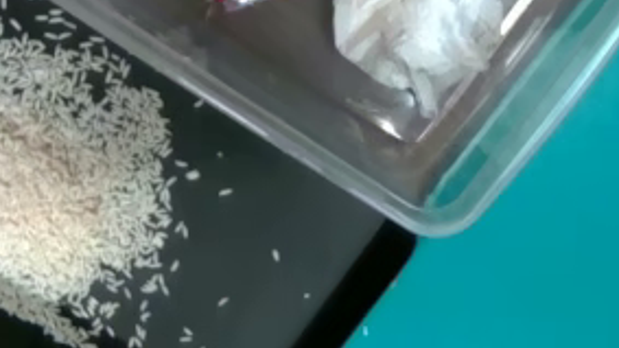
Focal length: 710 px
Question: What's the camera's distance to the spot at pixel column 326, row 106, in mm?
Answer: 356

Question: What's the camera's distance to the spot at pixel column 609, row 75, in mm?
Answer: 348

Question: What's the camera's distance to the spot at pixel column 335, row 103, in mm?
Answer: 357

Question: What's the camera's distance to the spot at pixel column 193, row 202, in mm?
Answer: 376

Question: What's the camera's distance to the spot at pixel column 215, row 226, in mm?
Answer: 379

Question: What's the camera's distance to the spot at pixel column 364, row 9, in mm?
Answer: 312

Question: From the spot at pixel column 609, row 75, how far is the spot at pixel column 335, row 103, in mm?
Answer: 141

